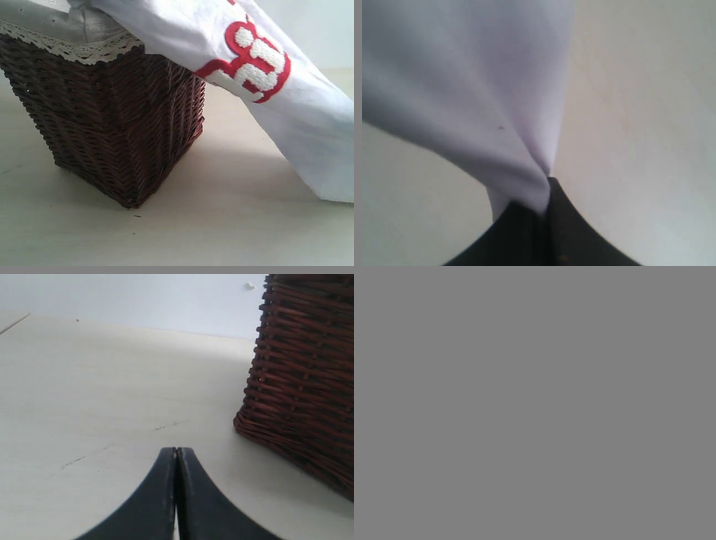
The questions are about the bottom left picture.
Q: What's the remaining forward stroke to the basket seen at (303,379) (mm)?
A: 148 millimetres
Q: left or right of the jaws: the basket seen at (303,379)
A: right
